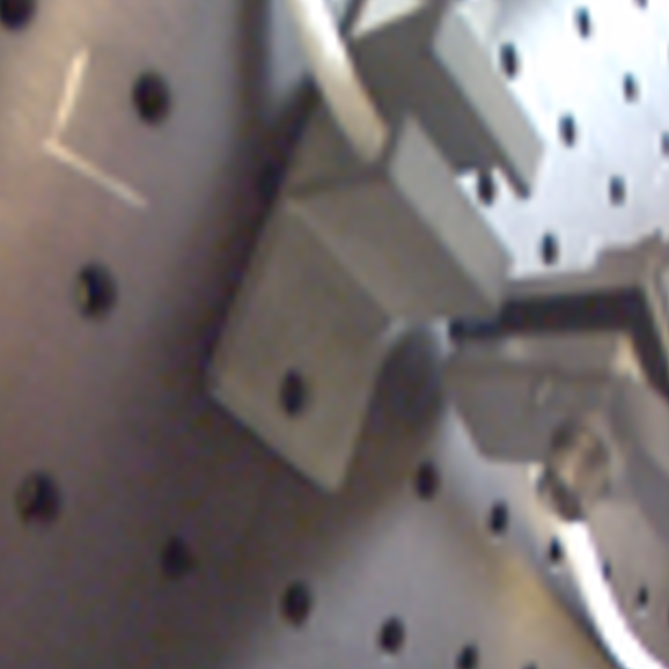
Prompt: Looking at this photo, would you say the spot at pixel [55, 305] is nearer to the camera than the spot at pixel [422, 643]? (yes/no)
Response: yes

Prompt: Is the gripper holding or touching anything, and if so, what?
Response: Nothing that can be clearly seen

Prompt: How do the spot at pixel [62, 3] and the spot at pixel [290, 327] compare, which is closer to the camera?
Response: the spot at pixel [62, 3]

Prompt: How far away from the viewer does the spot at pixel [334, 275] sit?
Response: ~134 millimetres

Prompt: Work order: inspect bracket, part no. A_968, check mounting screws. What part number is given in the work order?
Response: A_968

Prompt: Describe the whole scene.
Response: Grey angular blocks or brackets sit in the middle and upper part of the view, with another part with a round fitting at the right. Pale cables run in at the top and bottom right. Behind them is a grey surface with rows of dark holes, bright at the upper right and shadowed on the left.

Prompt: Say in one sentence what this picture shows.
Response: It is a blurry close-up of grey, angular metal-looking parts and pale cables in front of a surface dotted with regularly spaced holes.

